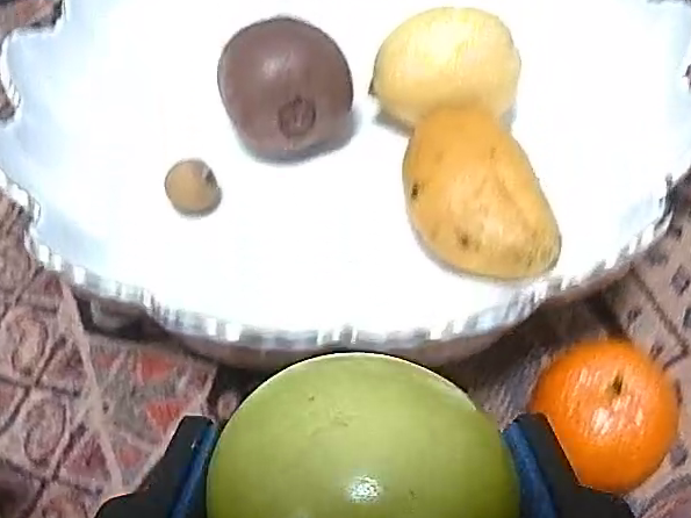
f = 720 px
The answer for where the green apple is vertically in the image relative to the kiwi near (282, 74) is down.
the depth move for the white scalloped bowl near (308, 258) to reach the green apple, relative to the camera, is closer
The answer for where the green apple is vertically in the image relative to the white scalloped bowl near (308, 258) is down.
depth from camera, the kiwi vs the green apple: farther
